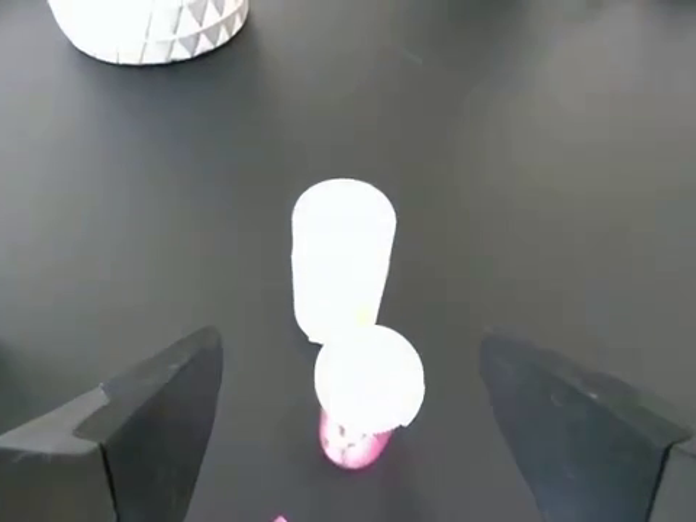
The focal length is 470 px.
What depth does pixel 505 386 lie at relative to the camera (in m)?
0.098

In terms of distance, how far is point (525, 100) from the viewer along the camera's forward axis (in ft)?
0.921

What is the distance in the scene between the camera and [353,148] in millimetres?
249

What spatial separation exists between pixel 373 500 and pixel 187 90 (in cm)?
23.7

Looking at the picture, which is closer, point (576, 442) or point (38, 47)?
point (576, 442)

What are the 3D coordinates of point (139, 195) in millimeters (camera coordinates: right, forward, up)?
(-101, 221, 32)

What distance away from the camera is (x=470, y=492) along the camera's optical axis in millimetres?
156

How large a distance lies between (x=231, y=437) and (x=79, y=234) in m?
0.119

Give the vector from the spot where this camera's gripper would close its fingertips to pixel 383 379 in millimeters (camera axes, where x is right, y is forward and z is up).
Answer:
(7, 2, -8)

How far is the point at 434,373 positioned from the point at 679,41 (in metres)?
0.302

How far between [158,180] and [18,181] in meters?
0.071

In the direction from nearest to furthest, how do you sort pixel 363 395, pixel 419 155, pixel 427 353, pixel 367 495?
pixel 363 395 → pixel 367 495 → pixel 427 353 → pixel 419 155

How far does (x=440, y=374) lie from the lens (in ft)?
0.588

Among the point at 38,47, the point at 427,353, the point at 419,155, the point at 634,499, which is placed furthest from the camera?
the point at 38,47

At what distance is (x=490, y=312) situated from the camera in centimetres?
19.7

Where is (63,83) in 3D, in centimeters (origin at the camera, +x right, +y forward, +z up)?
(-17.1, 26.9, 10.7)

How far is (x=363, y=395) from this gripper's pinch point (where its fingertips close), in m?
0.011

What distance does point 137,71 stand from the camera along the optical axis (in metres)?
0.278

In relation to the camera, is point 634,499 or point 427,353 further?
point 427,353

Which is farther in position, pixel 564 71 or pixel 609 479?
pixel 564 71

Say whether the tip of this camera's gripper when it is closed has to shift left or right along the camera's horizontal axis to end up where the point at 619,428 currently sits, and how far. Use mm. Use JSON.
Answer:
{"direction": "right", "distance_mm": 36}

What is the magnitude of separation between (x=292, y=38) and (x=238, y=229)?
16.4 centimetres

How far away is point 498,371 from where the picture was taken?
3.96 inches

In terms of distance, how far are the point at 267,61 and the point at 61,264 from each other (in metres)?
0.175

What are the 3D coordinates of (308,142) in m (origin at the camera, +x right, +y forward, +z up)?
(-0.022, 0.249, 0.063)

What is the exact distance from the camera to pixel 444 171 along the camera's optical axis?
24.2 cm

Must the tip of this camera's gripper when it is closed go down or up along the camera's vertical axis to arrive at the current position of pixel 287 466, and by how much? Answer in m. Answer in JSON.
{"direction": "down", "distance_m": 0.049}
